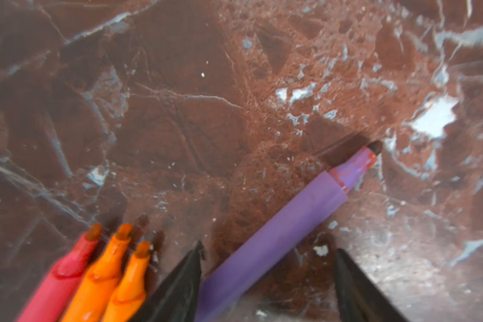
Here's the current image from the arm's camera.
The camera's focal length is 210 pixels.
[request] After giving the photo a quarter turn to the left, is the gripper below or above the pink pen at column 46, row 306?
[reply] above
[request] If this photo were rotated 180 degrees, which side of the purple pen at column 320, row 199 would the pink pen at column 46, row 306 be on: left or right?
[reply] right
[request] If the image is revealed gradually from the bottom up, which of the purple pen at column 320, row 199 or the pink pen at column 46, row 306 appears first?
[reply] the pink pen
